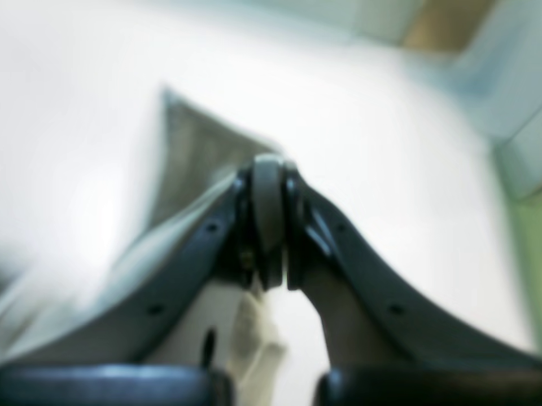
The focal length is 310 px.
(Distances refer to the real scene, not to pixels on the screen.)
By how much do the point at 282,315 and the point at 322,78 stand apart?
1.319ft

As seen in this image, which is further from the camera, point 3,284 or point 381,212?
point 381,212

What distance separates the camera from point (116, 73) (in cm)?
43.6

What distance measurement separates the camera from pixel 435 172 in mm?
427

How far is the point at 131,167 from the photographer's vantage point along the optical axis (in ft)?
1.125

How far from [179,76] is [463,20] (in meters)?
0.614

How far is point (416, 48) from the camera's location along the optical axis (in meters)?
0.660

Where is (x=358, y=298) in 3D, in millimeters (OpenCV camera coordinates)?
(18, 19, 62)

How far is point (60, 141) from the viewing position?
346mm

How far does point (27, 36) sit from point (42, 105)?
16.9 centimetres

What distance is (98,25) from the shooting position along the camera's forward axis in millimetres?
504

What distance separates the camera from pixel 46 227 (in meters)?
0.286

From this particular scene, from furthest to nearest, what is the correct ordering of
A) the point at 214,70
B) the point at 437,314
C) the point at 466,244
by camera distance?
the point at 214,70 → the point at 466,244 → the point at 437,314

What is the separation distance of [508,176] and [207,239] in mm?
529

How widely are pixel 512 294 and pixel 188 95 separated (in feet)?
1.522

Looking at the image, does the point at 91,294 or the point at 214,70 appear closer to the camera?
the point at 91,294

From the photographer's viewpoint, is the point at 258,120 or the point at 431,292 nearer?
the point at 431,292

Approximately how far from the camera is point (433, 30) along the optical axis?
0.651m

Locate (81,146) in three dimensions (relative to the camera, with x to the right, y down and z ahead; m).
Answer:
(-0.210, -0.062, 0.347)

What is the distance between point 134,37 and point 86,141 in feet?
0.799

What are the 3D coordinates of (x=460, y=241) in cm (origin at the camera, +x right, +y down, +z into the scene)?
(22.4, 4.5, 36.0)

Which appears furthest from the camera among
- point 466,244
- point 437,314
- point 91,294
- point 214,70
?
point 214,70

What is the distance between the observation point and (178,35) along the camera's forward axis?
52.4 cm
